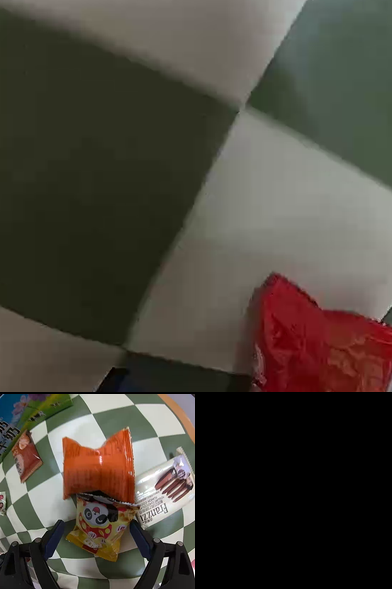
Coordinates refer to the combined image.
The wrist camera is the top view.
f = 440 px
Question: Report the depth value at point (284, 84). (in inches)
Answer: 4 inches

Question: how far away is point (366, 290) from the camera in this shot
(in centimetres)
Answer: 12 centimetres

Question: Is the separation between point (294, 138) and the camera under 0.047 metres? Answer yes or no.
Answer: no

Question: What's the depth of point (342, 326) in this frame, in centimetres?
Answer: 12 centimetres

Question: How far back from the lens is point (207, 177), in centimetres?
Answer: 12 centimetres

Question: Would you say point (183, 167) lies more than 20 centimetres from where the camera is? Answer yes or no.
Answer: no

